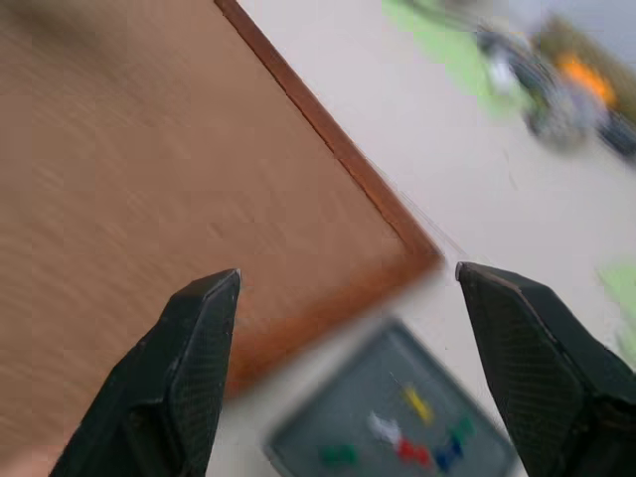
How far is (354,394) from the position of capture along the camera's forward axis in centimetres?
17.9

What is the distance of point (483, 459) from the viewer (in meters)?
0.180

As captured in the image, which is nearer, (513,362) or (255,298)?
(513,362)

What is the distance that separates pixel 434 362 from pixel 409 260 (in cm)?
5.6

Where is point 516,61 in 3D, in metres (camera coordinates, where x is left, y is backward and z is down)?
(-0.232, -0.439, -0.204)

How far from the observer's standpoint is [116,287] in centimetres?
16.6

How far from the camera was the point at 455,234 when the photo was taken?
0.865 ft

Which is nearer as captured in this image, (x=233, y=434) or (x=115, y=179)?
(x=233, y=434)

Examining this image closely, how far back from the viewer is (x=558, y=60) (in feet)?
1.583

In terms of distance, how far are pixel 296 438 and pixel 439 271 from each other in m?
0.128

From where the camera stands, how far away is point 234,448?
15.4cm

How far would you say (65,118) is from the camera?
203mm

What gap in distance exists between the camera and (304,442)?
0.162 metres

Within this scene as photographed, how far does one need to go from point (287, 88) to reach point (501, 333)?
0.774 feet

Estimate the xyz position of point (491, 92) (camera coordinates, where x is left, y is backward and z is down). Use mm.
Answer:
(-183, -395, -150)

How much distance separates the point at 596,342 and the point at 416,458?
13.5cm

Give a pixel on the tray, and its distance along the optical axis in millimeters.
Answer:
[329,423], 169 millimeters

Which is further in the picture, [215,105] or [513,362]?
[215,105]
